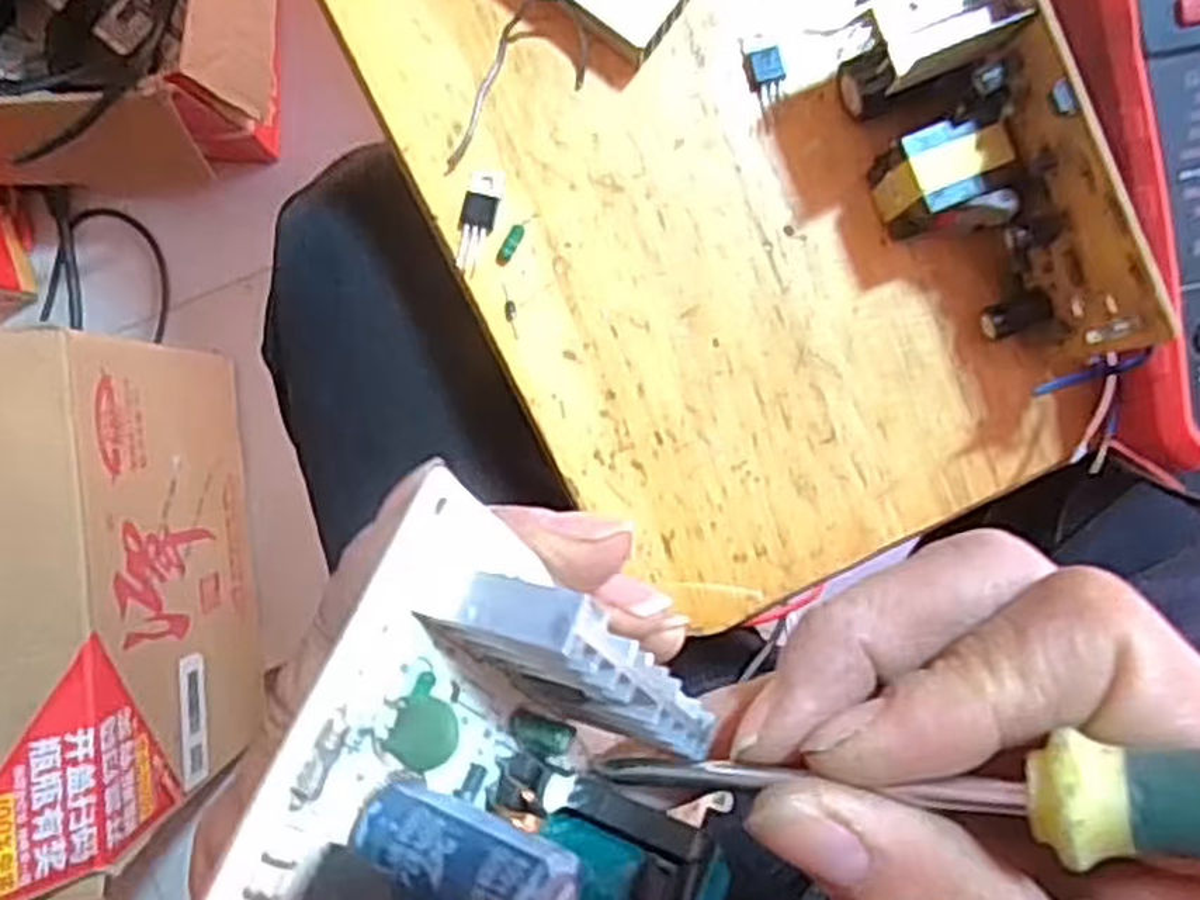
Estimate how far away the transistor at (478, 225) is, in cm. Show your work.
Opposite edges: (492, 172), (466, 278)
True size ≈ 3.2 cm
Apparent size = √((492 - 466)² + (278 - 172)²) = 109 px
Focal length ≈ 1010 px
Depth = focal length × true size / apparent size = 1010 × 3.2 / 109 = 29.7 cm
